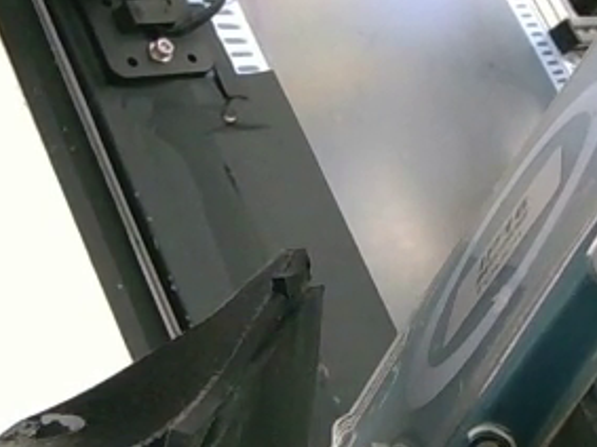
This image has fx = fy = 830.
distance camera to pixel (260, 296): 123mm.
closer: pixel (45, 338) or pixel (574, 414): Pixel (574, 414).
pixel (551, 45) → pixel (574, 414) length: 697mm.
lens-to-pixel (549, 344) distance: 87mm.
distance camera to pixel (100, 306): 392mm.
